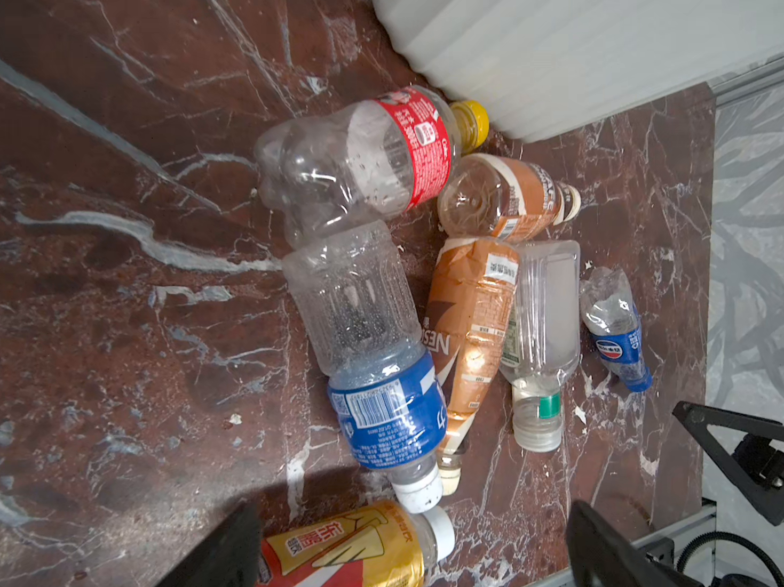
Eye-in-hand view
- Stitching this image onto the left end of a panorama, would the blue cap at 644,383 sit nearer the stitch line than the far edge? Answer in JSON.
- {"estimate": "yes"}
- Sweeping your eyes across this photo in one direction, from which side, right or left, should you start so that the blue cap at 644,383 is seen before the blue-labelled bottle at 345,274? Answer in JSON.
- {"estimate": "right"}
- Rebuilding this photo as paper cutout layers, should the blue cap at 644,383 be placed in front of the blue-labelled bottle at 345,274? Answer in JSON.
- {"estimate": "no"}
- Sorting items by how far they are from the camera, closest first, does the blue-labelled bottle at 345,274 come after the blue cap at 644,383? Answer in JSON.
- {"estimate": "no"}
